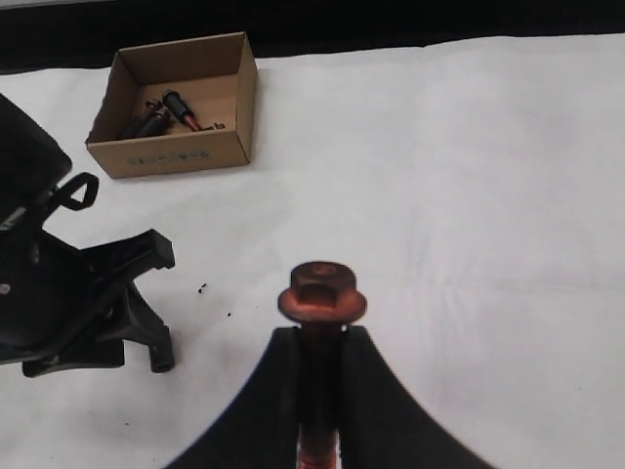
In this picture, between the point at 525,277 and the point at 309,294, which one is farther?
the point at 525,277

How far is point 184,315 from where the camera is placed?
0.403 meters

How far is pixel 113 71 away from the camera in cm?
51.5

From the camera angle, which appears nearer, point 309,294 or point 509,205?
point 309,294

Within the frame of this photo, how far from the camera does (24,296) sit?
244 millimetres

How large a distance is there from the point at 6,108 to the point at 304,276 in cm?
18.6

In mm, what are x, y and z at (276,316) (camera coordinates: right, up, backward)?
(-34, -84, -393)

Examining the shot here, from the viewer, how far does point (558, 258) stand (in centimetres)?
38.7

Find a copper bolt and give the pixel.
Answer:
(322,293)

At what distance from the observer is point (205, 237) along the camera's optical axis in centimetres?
44.2

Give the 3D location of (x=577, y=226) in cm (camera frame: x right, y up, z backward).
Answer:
(21.5, -1.0, -40.0)

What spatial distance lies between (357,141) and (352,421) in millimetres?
415

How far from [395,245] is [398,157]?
9.7 cm

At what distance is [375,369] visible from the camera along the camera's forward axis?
9.2cm

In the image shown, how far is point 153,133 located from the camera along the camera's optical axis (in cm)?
50.8

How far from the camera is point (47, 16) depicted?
60.5cm

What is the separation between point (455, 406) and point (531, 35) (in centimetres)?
41.1

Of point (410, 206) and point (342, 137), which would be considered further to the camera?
point (342, 137)

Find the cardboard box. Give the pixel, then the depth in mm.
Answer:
(165, 155), 472 mm
